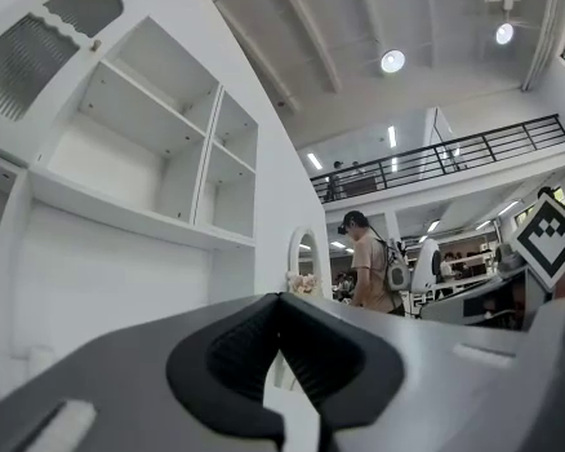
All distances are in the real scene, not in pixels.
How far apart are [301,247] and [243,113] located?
1.381m

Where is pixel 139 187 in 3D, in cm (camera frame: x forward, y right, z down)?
(58.6, -50.4, -12.3)

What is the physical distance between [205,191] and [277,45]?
17.358 ft

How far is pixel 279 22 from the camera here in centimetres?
315.7

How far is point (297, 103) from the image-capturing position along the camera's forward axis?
5.565 meters

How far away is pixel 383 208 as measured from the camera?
4066 millimetres

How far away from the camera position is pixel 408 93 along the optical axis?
4.331 meters

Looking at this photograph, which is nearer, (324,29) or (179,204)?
(179,204)

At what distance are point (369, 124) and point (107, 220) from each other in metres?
6.079

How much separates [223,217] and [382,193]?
4.186 metres

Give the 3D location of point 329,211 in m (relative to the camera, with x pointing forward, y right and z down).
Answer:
(4.741, 1.167, -0.357)

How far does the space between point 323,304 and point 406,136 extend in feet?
22.759

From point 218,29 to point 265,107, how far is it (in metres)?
0.806

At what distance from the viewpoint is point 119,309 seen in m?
0.486

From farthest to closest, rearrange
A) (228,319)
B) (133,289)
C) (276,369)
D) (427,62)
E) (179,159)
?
(427,62) → (276,369) → (179,159) → (133,289) → (228,319)

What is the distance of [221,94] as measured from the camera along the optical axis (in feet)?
2.200

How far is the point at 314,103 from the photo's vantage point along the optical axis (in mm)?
5539

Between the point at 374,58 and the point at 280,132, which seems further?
the point at 374,58

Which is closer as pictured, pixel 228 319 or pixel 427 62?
pixel 228 319

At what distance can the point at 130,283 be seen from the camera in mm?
536

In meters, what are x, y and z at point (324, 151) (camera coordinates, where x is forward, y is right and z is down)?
(5.829, 1.350, -2.349)

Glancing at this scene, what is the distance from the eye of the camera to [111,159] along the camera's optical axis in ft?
1.615

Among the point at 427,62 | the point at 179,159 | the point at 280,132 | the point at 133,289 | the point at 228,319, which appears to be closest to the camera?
the point at 228,319
